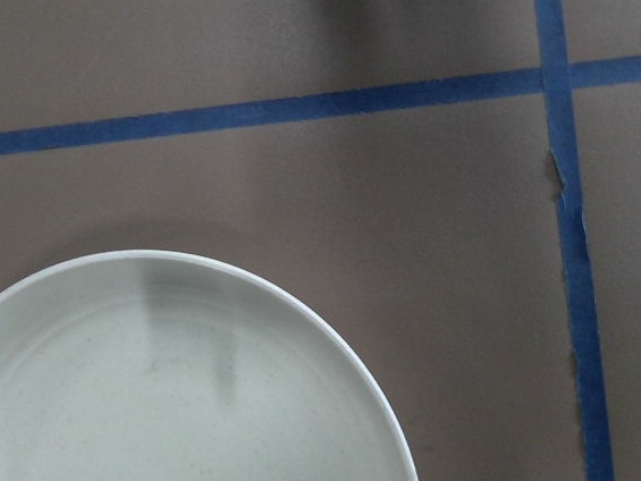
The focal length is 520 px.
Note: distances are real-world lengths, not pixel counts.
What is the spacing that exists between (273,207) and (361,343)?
6.5cm

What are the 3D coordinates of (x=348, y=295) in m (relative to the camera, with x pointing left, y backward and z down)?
(-0.011, -0.211, 0.022)

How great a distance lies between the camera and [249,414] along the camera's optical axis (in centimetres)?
20.9

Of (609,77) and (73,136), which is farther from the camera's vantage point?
(73,136)

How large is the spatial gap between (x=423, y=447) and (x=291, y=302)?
0.078m

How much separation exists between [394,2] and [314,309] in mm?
128

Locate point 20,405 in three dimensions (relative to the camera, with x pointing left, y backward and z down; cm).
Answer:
(12.3, -21.3, 6.8)

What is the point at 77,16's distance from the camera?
0.223 meters

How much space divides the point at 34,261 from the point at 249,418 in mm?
115

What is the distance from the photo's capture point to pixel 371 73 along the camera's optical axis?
0.211m

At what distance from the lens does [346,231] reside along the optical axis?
0.211 meters

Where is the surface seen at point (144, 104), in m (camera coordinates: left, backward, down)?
(0.074, -0.220, -0.057)

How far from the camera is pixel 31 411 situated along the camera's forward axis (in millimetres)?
213

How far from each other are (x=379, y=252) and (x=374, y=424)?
65 millimetres

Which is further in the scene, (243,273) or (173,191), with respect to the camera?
(173,191)

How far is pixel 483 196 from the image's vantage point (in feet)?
0.677

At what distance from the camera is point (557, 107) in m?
0.204

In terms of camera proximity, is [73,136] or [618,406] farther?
[73,136]

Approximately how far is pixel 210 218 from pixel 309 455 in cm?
10.2

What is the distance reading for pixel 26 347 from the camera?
0.682ft

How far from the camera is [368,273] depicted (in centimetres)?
21.1
